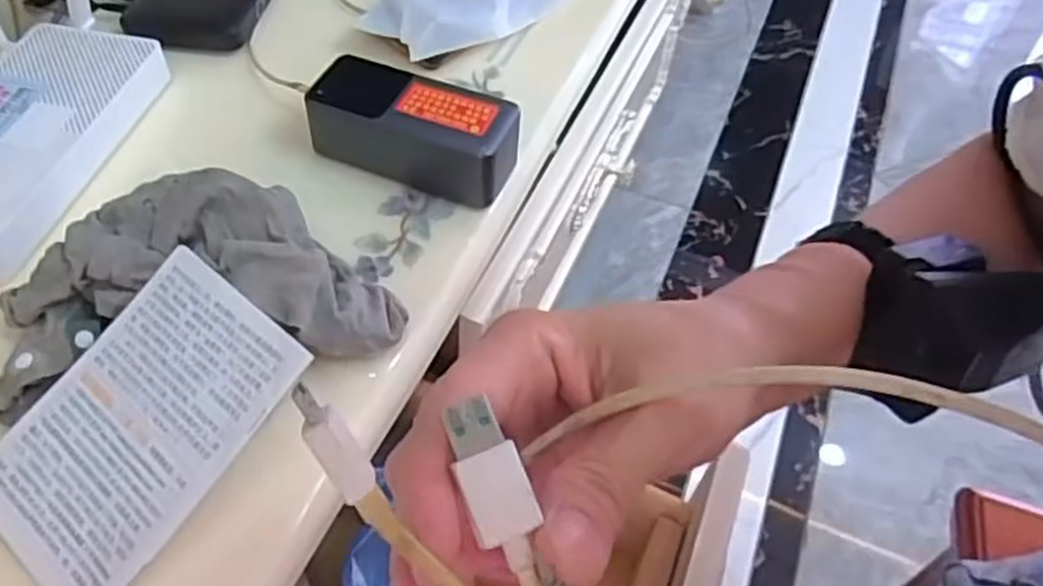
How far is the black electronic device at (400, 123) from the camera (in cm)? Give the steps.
Opposite edges: (305, 100), (516, 161)
Real span ≈ 14.2 cm
Span in the image = sqrt((516 - 305)^2 + (161 - 100)^2) = 220 px
Focal length ≈ 790 px
Depth = focal length * real span / span in the image = 790 * 14.2 / 220 = 51.0 cm
